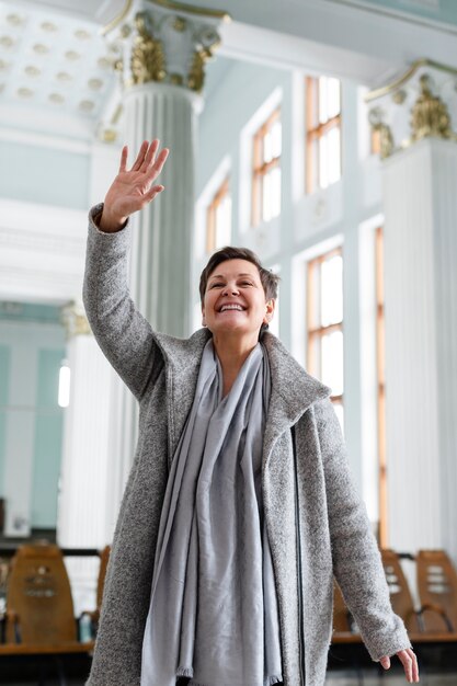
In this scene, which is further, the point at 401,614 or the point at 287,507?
the point at 401,614

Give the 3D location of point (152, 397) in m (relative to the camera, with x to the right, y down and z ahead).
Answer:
(-0.19, 0.14, 2.26)

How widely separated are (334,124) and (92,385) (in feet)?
19.7

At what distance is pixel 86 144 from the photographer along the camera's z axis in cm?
1495

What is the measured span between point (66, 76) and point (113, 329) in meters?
12.4

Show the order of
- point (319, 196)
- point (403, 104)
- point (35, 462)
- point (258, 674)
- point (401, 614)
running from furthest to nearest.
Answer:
point (35, 462) > point (319, 196) > point (403, 104) > point (401, 614) > point (258, 674)

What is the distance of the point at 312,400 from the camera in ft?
7.21

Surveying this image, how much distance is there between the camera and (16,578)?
21.2 feet

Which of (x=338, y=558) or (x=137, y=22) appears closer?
(x=338, y=558)

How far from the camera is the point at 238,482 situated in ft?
7.00

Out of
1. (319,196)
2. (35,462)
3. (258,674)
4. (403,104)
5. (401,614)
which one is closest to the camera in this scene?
(258,674)

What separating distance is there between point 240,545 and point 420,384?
7.10m

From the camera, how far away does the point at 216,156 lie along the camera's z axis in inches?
720

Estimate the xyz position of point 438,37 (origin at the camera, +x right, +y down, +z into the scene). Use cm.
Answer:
(224, -325, 944)

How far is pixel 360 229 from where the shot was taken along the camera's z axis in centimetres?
1291

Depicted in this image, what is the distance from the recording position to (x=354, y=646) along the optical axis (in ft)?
21.9

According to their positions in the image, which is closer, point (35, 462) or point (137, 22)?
point (137, 22)

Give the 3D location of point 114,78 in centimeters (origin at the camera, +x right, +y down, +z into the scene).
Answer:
(-176, -409, 1367)

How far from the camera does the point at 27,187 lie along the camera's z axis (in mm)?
14727

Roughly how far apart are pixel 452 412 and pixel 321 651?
6.90 meters

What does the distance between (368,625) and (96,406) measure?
13363 mm

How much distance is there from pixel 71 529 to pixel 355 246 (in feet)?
21.7

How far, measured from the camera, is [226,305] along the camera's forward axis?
2270 mm
